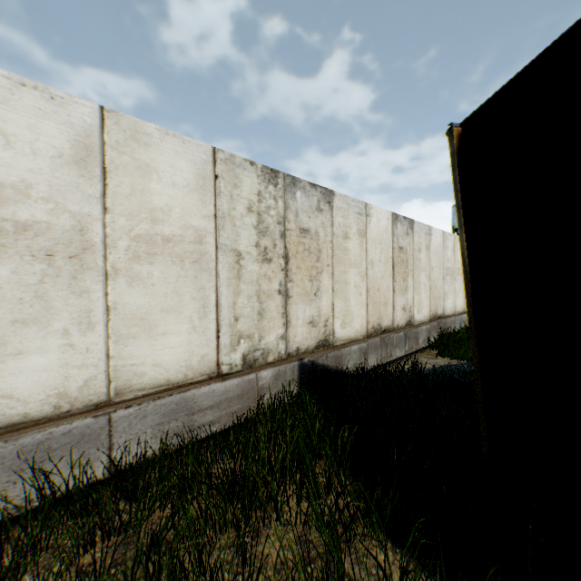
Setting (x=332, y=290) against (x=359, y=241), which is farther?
(x=359, y=241)

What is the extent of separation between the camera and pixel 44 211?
254 cm

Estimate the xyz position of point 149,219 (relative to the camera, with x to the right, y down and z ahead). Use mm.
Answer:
(-1532, -773, 3152)

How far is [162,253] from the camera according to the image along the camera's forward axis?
3258 millimetres

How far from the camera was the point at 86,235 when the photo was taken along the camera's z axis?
108 inches

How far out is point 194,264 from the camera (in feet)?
11.6

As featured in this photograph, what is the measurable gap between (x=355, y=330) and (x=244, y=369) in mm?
2813

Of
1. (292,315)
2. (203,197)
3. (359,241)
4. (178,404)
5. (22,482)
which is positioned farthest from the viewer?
(359,241)

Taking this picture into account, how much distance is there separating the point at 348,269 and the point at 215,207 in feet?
10.0

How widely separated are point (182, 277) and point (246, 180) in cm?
166

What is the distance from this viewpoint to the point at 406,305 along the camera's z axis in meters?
7.75

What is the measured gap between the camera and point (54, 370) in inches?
102

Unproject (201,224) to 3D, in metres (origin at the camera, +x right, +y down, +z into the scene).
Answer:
(-1.09, -0.81, 3.59)

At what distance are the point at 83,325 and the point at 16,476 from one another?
4.23 ft

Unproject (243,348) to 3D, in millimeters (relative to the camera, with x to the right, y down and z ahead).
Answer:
(-651, 802, 4043)

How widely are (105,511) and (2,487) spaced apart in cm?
82

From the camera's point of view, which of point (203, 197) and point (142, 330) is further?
point (203, 197)

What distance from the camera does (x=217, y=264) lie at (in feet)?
12.3

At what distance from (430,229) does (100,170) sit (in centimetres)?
873

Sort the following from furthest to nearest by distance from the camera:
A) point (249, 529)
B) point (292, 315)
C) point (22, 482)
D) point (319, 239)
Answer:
point (319, 239) → point (292, 315) → point (22, 482) → point (249, 529)

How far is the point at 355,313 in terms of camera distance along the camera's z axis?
6.02m

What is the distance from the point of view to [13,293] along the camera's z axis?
2404mm

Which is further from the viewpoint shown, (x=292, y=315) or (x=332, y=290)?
(x=332, y=290)
